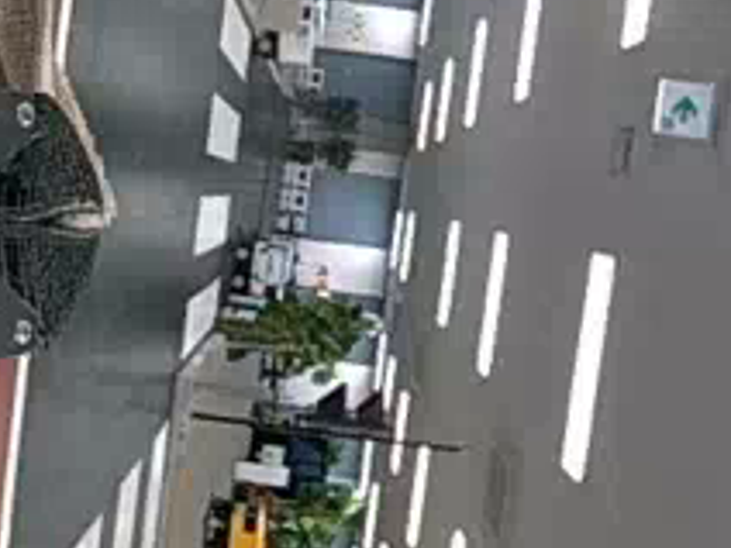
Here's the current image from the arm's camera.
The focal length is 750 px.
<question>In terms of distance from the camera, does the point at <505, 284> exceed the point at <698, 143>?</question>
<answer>yes</answer>
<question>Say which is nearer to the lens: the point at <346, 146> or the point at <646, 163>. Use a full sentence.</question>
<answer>When the point at <346, 146> and the point at <646, 163> are compared by distance to the camera, the closer is the point at <646, 163>.</answer>
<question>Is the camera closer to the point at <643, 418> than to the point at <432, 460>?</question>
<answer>yes</answer>
